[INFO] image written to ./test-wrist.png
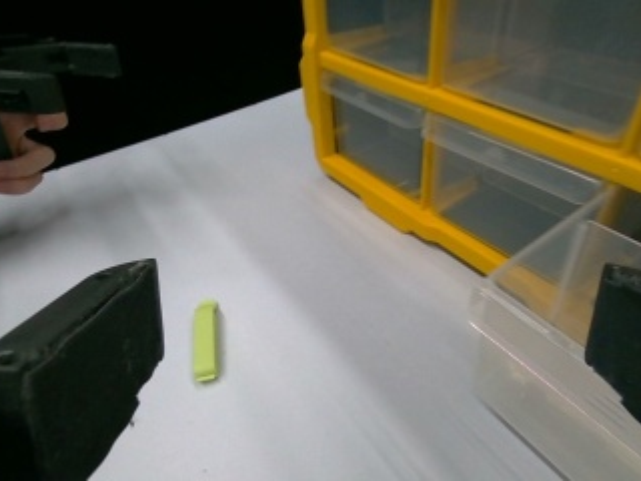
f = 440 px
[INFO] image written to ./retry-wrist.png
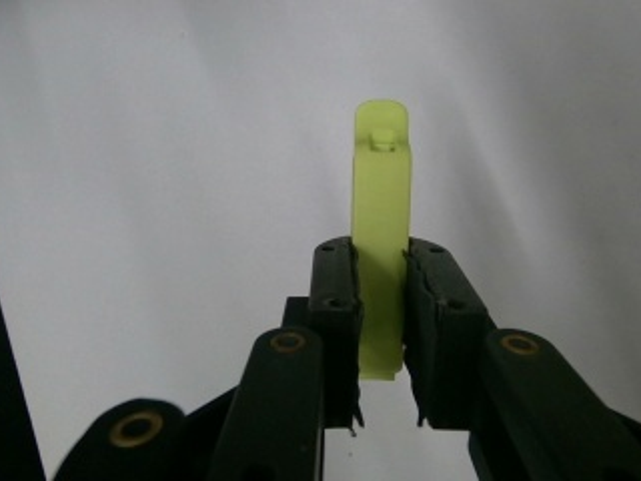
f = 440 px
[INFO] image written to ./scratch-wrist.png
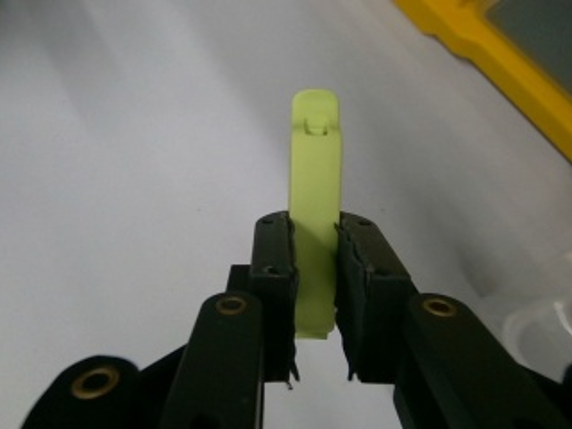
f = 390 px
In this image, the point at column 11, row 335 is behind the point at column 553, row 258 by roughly 1.5 in.
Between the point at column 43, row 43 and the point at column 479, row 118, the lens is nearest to the point at column 479, row 118.
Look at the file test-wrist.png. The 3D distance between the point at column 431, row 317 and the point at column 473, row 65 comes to 6.1 in.
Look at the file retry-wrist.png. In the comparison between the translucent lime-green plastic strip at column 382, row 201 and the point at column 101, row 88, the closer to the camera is the translucent lime-green plastic strip at column 382, row 201.
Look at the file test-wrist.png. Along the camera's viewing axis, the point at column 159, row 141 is 20.7 in out.
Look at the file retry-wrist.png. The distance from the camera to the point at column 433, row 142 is 6.4 in.
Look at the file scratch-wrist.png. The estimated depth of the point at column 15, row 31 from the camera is 11.3 in.
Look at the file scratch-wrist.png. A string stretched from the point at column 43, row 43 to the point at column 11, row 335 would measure 8.1 in.
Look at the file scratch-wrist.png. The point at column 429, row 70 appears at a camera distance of 8.8 in.
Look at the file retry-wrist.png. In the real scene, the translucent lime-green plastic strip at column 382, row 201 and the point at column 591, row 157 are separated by 4.2 in, point to point.
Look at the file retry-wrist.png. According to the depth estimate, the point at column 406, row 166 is 3.2 in from the camera.
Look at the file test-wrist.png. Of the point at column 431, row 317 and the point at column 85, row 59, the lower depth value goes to the point at column 431, row 317.
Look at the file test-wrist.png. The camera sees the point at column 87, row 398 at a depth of 2.7 in.
